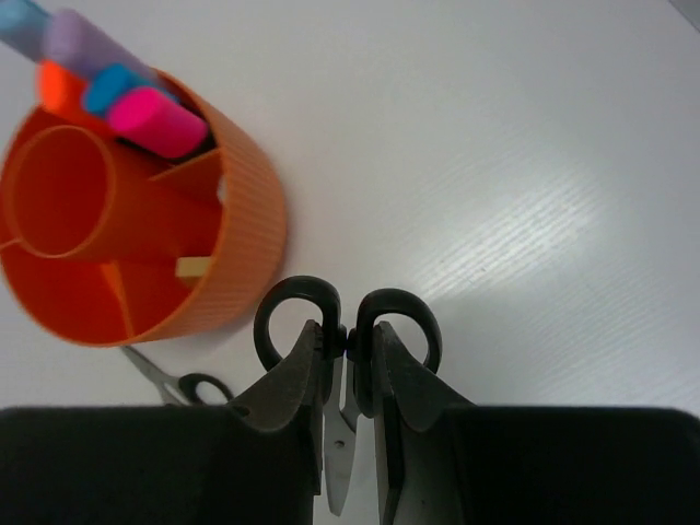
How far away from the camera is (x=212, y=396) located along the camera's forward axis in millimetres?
297

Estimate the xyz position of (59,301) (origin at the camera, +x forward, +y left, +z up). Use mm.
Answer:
(241, 168, -20)

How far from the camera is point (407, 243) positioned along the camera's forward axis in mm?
273

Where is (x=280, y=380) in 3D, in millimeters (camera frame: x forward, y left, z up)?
(94, 16, -25)

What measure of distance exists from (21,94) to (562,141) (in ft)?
1.412

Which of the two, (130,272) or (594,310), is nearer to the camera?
(130,272)

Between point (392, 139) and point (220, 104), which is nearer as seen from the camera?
point (392, 139)

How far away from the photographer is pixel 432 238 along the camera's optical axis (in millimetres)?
269

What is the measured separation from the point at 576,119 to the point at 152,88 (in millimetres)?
229

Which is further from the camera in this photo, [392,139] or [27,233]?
[392,139]

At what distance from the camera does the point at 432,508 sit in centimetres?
4.9

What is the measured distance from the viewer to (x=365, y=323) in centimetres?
13.5

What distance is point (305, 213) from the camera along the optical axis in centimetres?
29.1

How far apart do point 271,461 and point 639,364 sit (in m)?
0.253

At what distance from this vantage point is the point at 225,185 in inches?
7.95

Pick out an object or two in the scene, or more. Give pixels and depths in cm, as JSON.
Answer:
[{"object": "lilac marker", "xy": [82, 46], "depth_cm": 16.9}, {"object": "beige eraser", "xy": [194, 268], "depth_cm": 24.2}]

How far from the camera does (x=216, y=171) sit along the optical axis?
21.6 centimetres

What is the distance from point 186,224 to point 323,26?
172 millimetres
